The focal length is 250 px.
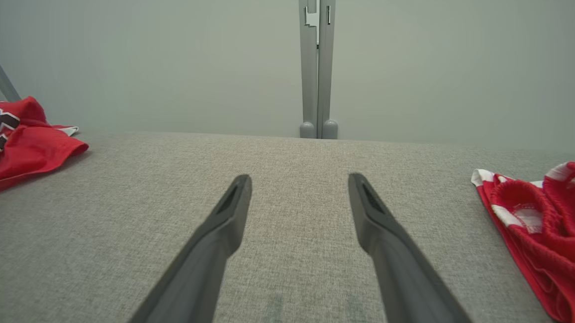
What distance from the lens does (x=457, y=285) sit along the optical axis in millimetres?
144

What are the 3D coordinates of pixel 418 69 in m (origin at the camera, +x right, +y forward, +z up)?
(0.261, 0.479, 0.184)

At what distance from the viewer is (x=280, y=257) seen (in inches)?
6.50

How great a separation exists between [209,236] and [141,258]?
0.13m

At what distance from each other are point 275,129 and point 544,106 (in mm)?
561

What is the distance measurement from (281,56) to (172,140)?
30.4cm

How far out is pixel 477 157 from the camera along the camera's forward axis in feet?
0.85

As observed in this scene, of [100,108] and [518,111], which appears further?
[100,108]

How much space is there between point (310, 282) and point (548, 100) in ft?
1.99

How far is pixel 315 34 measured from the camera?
1.574 feet

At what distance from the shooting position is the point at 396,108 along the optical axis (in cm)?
53.7

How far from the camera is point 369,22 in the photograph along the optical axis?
1.478ft

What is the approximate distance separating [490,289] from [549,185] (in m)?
0.11

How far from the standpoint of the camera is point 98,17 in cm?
52.0

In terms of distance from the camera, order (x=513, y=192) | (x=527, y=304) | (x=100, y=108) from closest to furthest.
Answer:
(x=527, y=304)
(x=513, y=192)
(x=100, y=108)

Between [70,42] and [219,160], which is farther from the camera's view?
[70,42]

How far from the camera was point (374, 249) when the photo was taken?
0.264 ft

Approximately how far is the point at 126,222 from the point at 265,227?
0.371 ft

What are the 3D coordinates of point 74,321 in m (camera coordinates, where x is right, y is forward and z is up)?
(-0.124, 0.137, -0.093)

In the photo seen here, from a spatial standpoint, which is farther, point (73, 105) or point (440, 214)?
point (73, 105)

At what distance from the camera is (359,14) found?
0.45m

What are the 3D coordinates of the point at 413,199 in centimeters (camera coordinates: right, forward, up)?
(10.7, 20.6, -3.2)

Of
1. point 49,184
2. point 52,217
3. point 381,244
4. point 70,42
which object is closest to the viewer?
point 381,244
